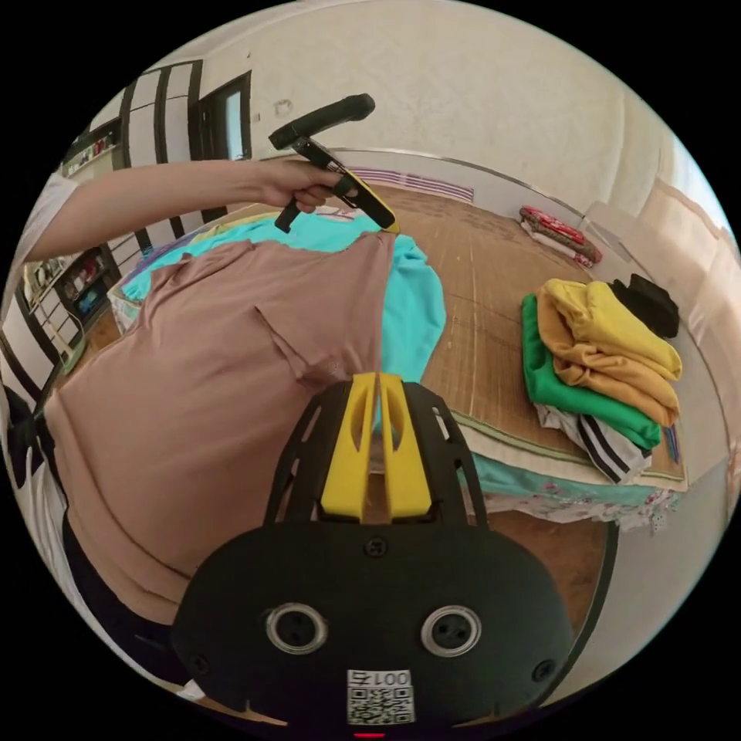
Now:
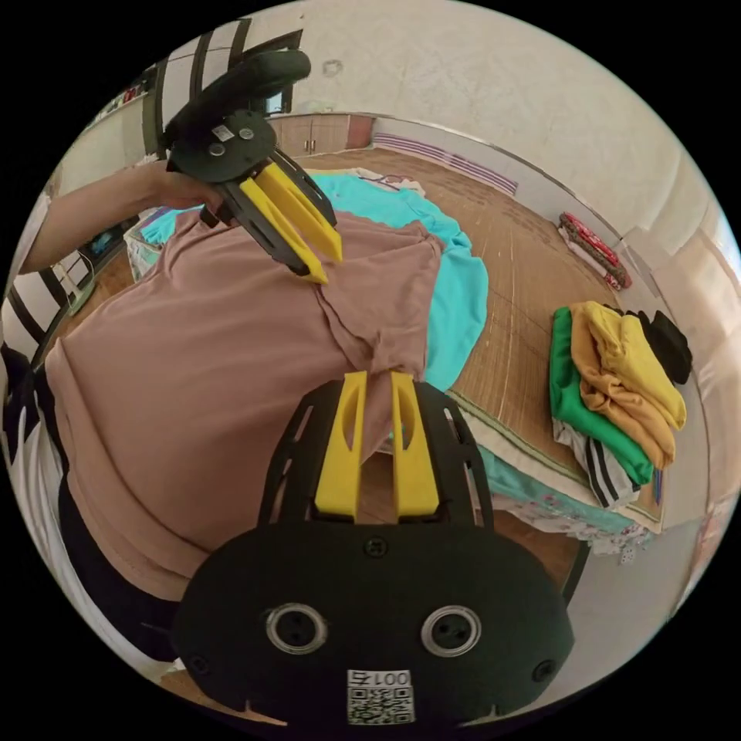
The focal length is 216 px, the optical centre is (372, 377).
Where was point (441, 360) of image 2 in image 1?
[400, 368]
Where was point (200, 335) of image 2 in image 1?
[177, 377]
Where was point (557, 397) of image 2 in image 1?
[532, 381]
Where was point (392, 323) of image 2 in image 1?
[343, 342]
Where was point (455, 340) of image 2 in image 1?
[413, 347]
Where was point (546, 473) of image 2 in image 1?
[538, 461]
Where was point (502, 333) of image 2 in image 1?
[465, 331]
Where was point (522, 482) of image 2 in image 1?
[516, 475]
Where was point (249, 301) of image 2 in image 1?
[217, 342]
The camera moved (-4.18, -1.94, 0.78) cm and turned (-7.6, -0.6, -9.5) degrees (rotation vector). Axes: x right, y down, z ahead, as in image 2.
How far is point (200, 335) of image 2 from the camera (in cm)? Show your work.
In image 1: (177, 377)
Lens distortion: too large to triangulate
Depth ≈ 19.6 cm
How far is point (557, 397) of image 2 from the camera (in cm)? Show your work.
In image 1: (532, 381)
Lens distortion: too large to triangulate
Depth ≈ 23.0 cm
